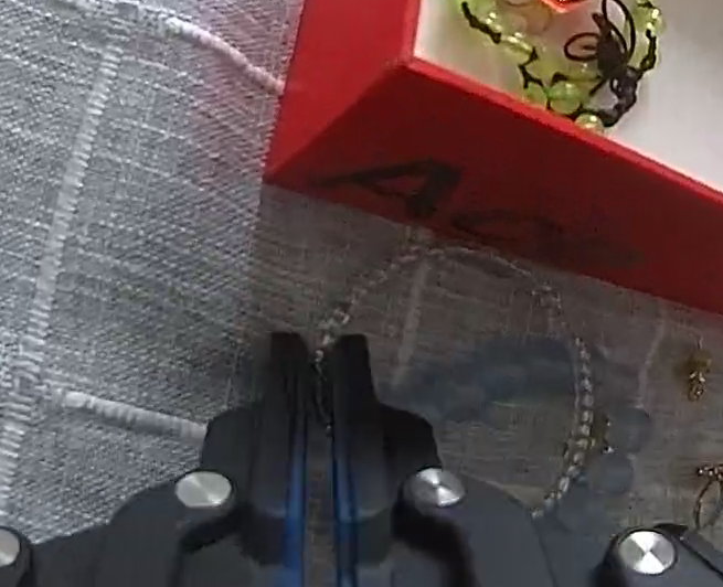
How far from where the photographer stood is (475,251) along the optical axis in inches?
5.70

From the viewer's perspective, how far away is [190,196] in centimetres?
11.8

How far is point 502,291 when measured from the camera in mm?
147

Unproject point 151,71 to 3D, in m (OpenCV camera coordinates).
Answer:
(-0.039, -0.040, 0.116)

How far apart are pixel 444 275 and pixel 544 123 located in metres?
0.060

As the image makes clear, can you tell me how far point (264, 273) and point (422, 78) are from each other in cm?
5.6

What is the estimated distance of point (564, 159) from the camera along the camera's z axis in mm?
94

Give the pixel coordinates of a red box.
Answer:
(344, 10)

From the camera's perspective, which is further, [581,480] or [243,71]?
[581,480]

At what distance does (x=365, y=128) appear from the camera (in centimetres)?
9.6

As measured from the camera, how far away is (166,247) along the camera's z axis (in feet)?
0.380

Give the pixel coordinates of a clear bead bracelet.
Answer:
[577,375]

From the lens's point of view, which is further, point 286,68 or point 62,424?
point 286,68

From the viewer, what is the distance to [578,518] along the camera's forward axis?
15.2 cm

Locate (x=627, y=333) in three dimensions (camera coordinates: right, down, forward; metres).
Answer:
(0.067, 0.012, 0.162)

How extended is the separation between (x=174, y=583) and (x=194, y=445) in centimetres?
4.9

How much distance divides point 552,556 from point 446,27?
7.8cm

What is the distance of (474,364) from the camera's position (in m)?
0.143

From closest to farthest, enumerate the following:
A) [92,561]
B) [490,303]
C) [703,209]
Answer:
[92,561]
[703,209]
[490,303]
